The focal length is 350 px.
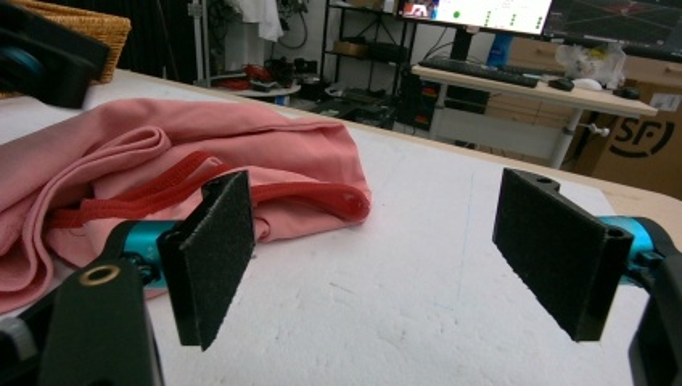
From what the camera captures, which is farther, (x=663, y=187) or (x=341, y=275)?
(x=663, y=187)

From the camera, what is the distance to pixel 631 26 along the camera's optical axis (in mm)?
1295

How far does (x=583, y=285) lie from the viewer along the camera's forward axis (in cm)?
7.2

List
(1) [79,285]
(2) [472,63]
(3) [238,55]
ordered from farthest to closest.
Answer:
1. (3) [238,55]
2. (2) [472,63]
3. (1) [79,285]

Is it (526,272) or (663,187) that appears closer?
(526,272)

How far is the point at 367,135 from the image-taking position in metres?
0.42

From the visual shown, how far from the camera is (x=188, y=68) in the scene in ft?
6.87

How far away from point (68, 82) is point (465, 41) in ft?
5.60

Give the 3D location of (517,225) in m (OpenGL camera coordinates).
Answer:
(0.048, -0.009, -0.095)

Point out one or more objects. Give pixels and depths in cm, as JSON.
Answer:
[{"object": "pink garment", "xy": [163, 153], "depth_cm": 20.4}]

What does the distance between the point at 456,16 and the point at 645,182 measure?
127.4cm

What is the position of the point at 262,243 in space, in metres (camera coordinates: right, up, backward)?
(-0.047, -0.031, -0.213)

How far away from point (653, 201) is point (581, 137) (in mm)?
1705

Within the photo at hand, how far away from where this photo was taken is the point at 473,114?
171.9cm

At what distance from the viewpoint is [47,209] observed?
180 mm

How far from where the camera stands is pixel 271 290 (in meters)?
0.18

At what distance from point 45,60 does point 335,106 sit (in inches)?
66.73

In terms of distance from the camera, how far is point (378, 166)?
34.0 cm
